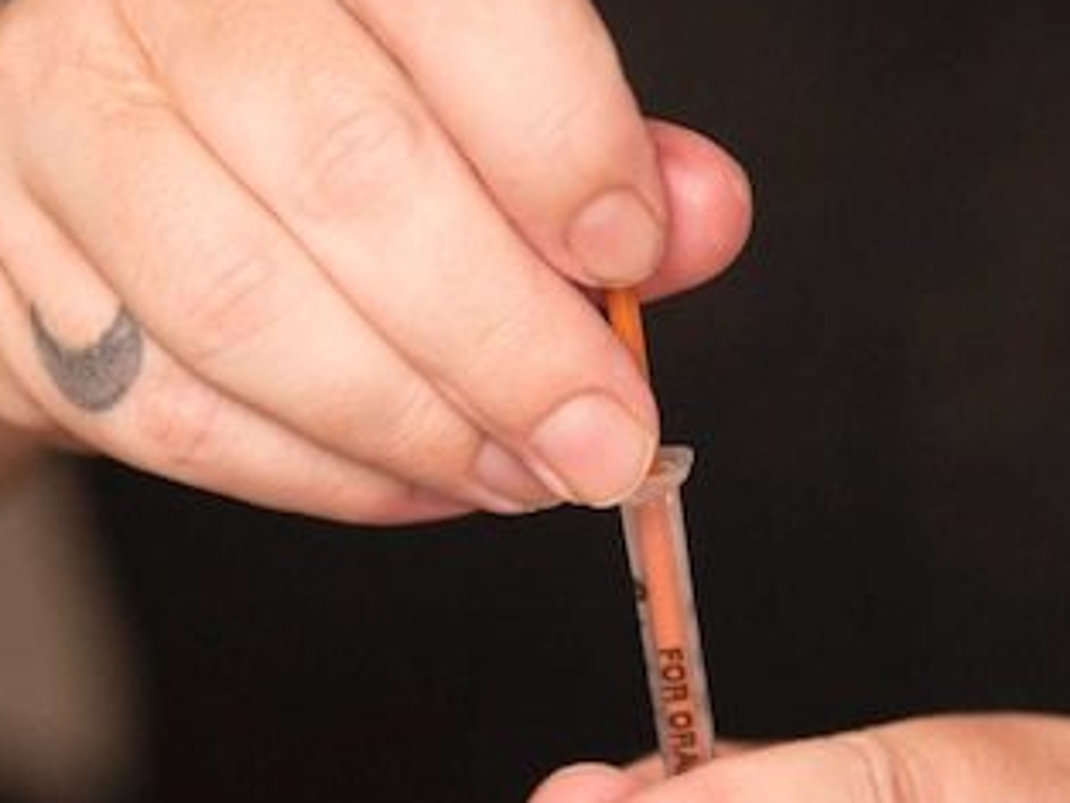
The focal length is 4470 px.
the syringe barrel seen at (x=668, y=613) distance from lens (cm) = 58.2
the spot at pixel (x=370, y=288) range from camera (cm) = 55.3
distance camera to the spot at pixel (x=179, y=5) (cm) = 56.0
